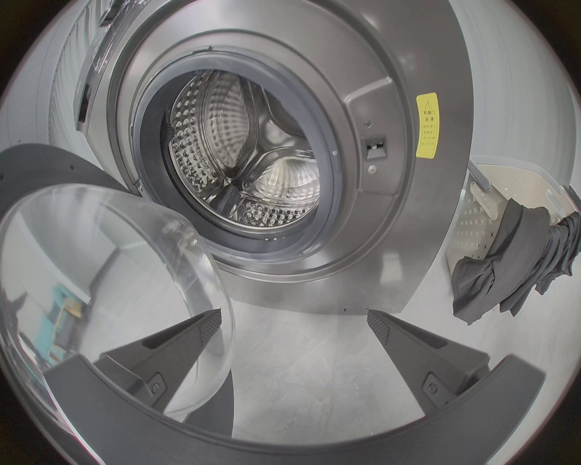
What's the 3D distance the point at <257, 145> to the point at <296, 266>? No need to be exact. Answer: 35 cm
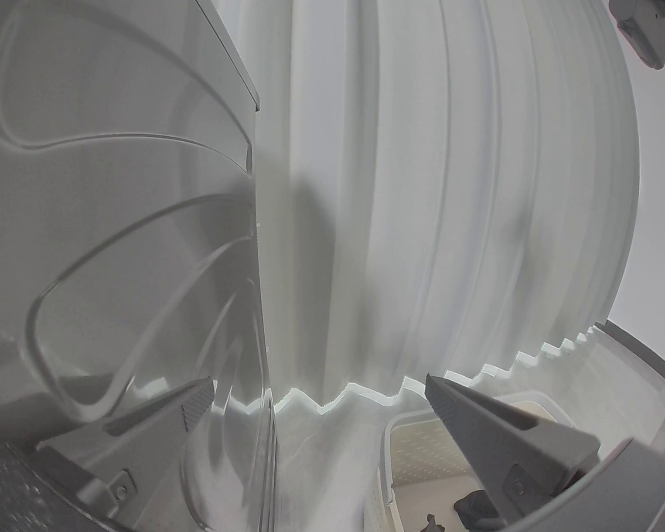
What's the 3D distance the point at <315, 257> to the point at <399, 365>? No need to be exact. Answer: 44 cm
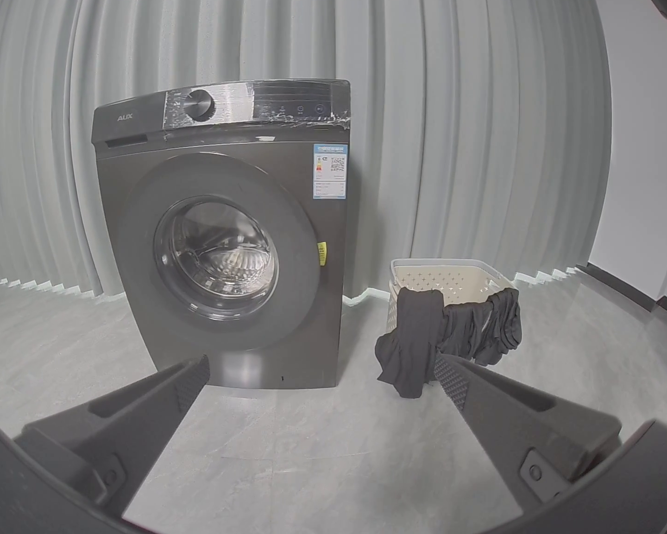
What's the 3D distance the point at <362, 334> to the point at <453, 149>? No need to be exact. Answer: 92 cm
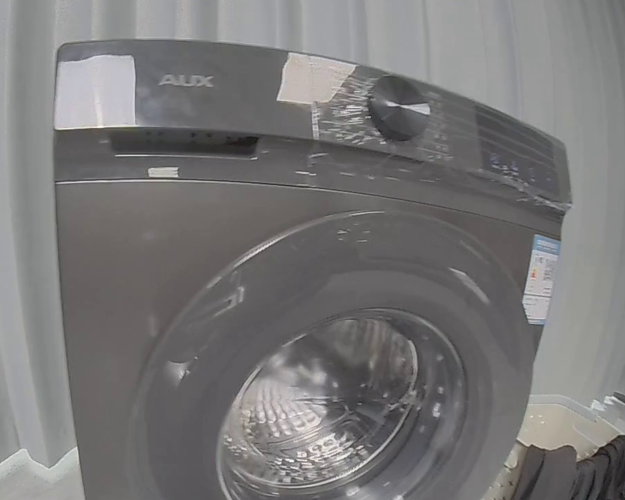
What's the 3D distance the point at <86, 174> to the point at <219, 469>? No need to be exact. Answer: 31 cm
